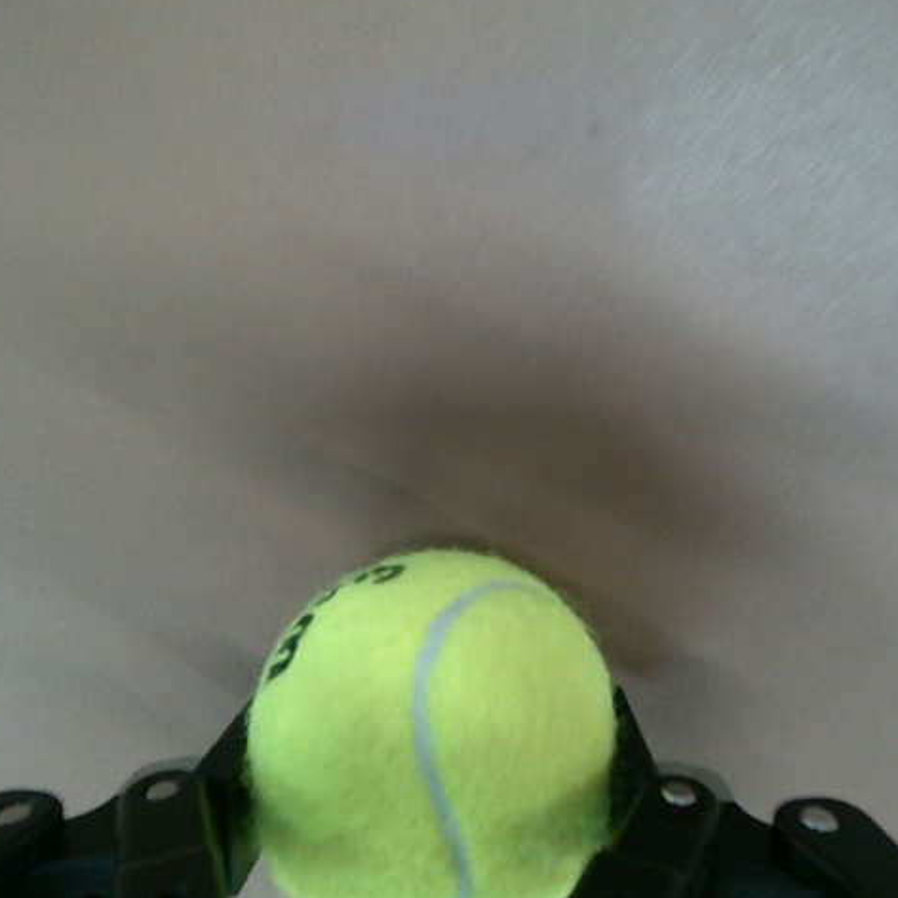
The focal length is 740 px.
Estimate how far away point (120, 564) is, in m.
0.181
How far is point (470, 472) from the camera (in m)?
0.159
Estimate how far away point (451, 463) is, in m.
0.159
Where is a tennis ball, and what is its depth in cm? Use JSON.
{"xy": [429, 729], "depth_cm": 10.6}
